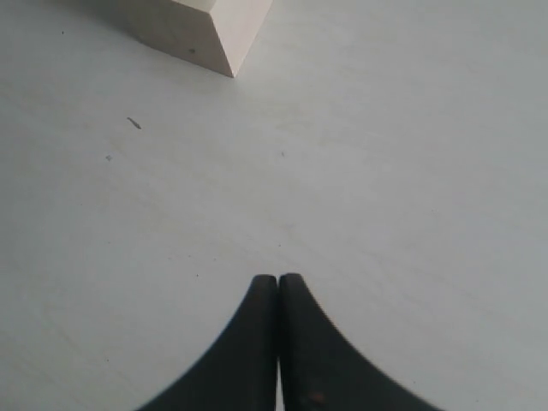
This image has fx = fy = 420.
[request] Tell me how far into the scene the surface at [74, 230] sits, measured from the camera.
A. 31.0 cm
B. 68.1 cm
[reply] A.
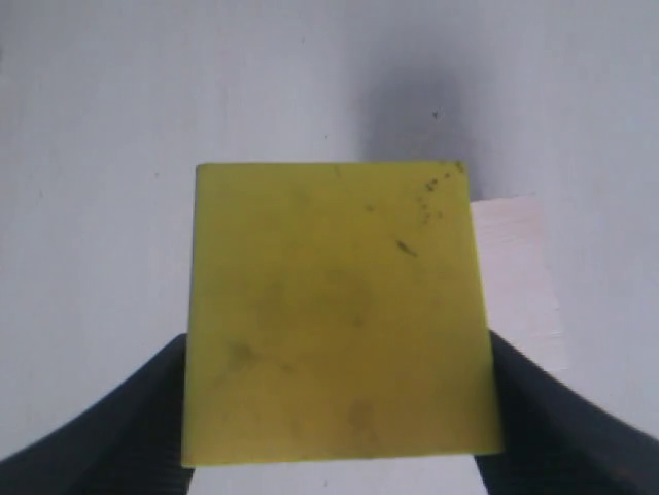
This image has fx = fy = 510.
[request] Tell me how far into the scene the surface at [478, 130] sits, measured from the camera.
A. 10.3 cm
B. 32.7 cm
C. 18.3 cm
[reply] B.
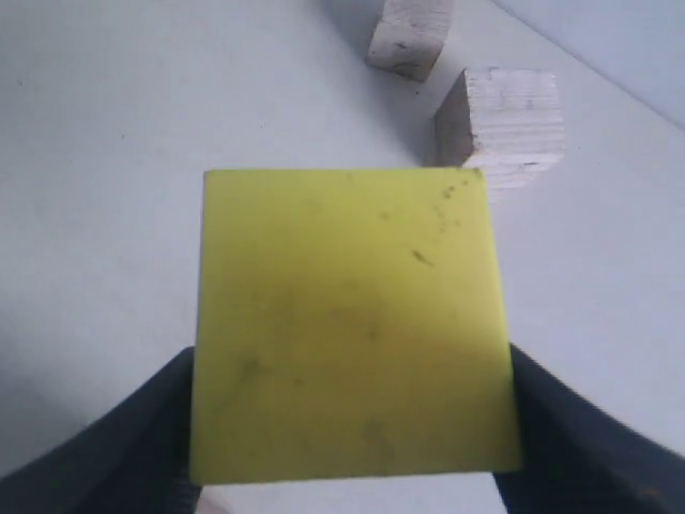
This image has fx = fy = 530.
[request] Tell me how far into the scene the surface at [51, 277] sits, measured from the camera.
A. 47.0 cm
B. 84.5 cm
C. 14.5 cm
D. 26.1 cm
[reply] D.
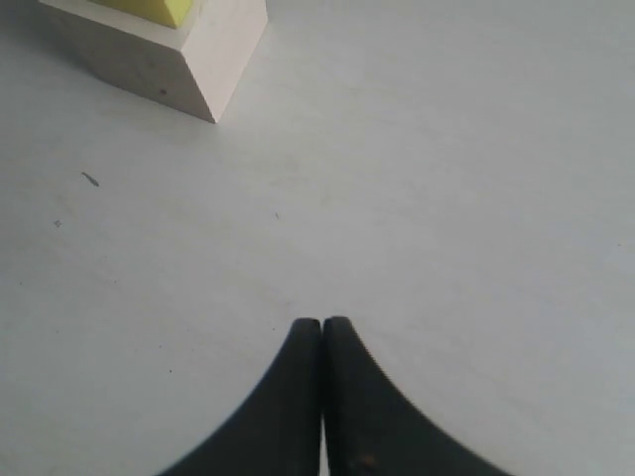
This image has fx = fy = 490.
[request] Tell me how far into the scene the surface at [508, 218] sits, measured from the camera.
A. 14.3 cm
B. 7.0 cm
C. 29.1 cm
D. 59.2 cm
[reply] C.
